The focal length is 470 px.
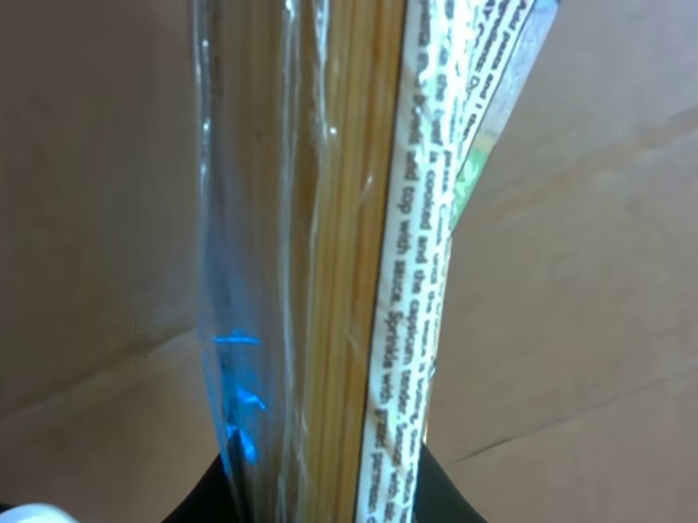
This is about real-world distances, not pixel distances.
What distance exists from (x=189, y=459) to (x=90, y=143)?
164mm

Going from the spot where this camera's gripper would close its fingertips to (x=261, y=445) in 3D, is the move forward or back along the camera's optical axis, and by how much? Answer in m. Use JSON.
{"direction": "back", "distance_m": 0.032}

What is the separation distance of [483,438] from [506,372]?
0.139ft

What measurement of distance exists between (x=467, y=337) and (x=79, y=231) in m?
0.178

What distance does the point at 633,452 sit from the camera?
26.3 centimetres

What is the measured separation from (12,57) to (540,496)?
329 mm

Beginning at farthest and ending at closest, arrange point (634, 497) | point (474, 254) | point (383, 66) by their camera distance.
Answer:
point (634, 497)
point (474, 254)
point (383, 66)

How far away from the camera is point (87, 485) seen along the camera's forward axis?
24.4 centimetres

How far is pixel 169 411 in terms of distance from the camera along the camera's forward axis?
0.752ft

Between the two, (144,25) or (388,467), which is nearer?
(388,467)

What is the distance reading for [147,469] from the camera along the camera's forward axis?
0.243 meters

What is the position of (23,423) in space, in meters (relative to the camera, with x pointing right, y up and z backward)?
(-0.160, -0.080, -0.224)

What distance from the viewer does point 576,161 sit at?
195 millimetres

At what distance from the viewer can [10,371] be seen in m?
0.213

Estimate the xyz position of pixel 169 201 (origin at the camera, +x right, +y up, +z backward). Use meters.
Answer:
(-0.073, 0.025, -0.189)

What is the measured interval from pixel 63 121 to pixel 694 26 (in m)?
0.239

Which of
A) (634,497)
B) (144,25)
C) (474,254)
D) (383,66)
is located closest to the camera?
(383,66)

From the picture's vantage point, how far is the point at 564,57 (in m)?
0.178

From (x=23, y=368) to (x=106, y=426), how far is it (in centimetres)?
4.8

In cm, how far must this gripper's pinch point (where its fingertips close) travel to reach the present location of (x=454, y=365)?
14.7

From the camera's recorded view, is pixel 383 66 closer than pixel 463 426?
Yes

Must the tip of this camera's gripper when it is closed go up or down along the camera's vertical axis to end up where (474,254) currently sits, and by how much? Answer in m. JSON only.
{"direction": "up", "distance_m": 0.037}

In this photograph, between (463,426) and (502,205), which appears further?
(463,426)

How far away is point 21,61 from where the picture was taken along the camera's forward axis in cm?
16.5

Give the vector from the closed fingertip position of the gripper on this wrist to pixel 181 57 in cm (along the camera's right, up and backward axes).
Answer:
(-5.8, 10.9, -7.4)

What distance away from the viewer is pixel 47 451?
0.232m

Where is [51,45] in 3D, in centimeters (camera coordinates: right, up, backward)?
(-10.6, 7.7, -16.3)
